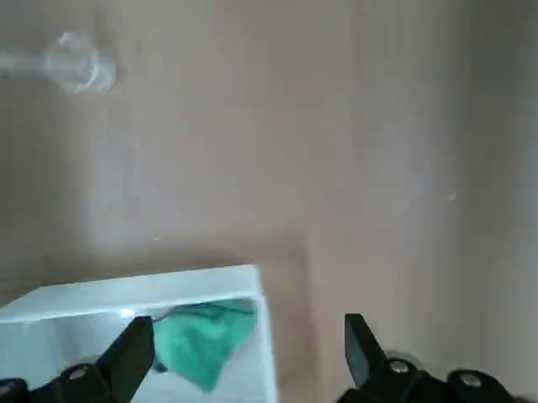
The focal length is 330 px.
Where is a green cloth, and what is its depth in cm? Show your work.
Position in the image: (198, 336)
Edges: (172, 312), (232, 351)
Size in pixels = √((232 − 172)² + (351 − 312)²) = 72 px
True size ≈ 9.5 cm
Depth = focal length × true size / size in pixels = 330 × 9.5 / 72 = 43.5 cm
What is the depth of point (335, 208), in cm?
42.5
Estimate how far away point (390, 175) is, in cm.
41.7
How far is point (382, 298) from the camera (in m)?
0.461
